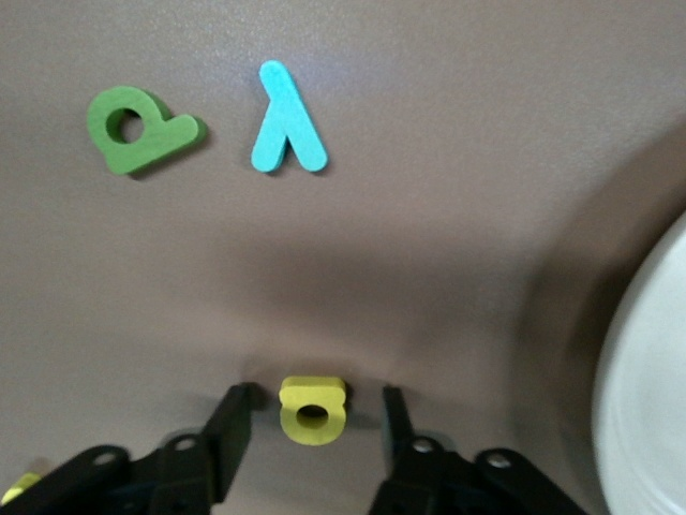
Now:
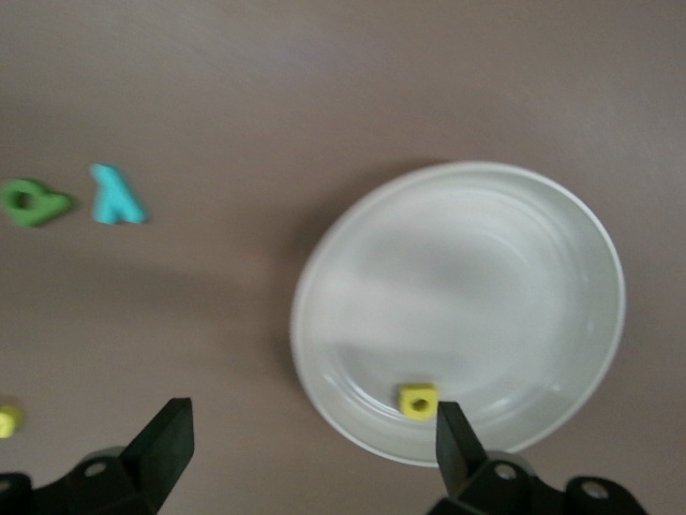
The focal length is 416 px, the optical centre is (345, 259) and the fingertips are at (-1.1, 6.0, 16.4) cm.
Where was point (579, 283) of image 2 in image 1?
out of view
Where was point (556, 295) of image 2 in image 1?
out of view
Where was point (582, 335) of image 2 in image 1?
out of view
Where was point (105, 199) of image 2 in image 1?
[272, 125]
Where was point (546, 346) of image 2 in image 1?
out of view
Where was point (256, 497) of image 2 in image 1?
out of view
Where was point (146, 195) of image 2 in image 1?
[327, 125]
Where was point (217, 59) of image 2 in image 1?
out of view
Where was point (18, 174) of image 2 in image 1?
[120, 79]
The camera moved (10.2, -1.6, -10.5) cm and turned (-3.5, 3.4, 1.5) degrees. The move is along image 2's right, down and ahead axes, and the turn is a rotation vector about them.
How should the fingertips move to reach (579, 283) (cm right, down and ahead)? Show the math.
Match in image 1: out of view, so can't triangulate
Depth by eye ≈ 25.5 cm
Right of the camera ≈ 14.5 cm
Down from the camera ≈ 1.5 cm
From the fingertips = (right, down, depth) − fingertips = (14.5, 1.5, 25.5) − (-1.1, 6.0, 16.4) = (15.6, -4.5, 9.1) cm
Between the fingers? no
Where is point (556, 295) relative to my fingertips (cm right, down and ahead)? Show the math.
Match in image 1: out of view, so can't triangulate
Depth by eye ≈ 26.3 cm
Right of the camera ≈ 13.5 cm
Down from the camera ≈ 2.3 cm
From the fingertips = (right, down, depth) − fingertips = (13.5, 2.3, 26.3) − (-1.1, 6.0, 16.4) = (14.6, -3.7, 9.9) cm
Between the fingers? no
